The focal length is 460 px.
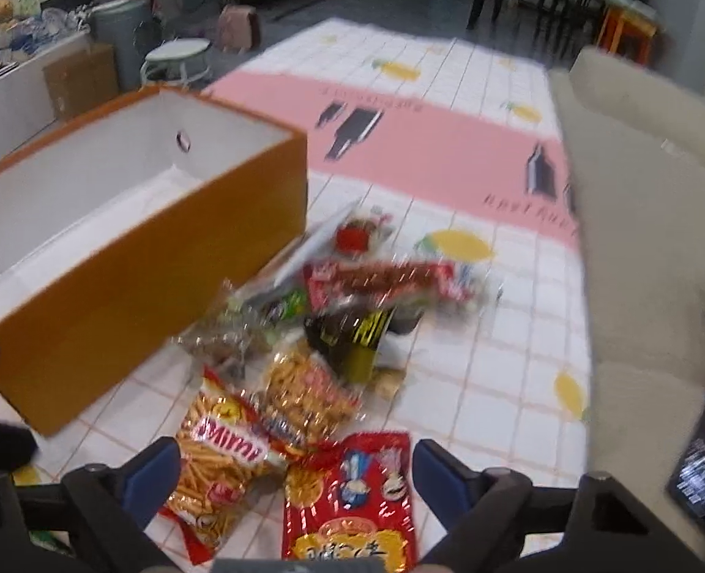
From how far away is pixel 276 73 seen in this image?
0.738m

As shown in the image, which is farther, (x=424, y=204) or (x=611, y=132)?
(x=611, y=132)

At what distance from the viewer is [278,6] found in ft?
9.475

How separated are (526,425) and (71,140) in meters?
0.521

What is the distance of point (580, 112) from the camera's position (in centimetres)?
77.0

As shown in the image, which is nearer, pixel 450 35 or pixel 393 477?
pixel 393 477

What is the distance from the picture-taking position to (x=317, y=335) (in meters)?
0.325

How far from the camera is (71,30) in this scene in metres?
1.488

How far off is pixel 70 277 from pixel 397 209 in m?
0.326

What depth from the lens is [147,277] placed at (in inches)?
11.24

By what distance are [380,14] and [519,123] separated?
2.809m

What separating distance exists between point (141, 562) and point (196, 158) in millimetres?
506

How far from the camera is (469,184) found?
1.699 feet

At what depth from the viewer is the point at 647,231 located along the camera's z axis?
50.6 cm

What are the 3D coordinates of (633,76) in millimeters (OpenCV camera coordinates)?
(703, -532, 892)

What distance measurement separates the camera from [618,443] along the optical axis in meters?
0.302

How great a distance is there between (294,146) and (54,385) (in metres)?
0.254

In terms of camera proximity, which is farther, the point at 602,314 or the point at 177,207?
the point at 602,314

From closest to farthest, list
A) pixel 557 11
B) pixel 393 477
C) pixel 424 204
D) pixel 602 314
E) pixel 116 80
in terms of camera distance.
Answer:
1. pixel 393 477
2. pixel 602 314
3. pixel 424 204
4. pixel 116 80
5. pixel 557 11

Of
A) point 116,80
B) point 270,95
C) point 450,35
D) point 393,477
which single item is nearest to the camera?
point 393,477

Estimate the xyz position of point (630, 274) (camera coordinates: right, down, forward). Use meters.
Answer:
(0.310, -0.022, 0.444)

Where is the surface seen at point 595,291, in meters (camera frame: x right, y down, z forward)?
(0.247, -0.001, 0.419)

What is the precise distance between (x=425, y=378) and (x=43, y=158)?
17.25 inches
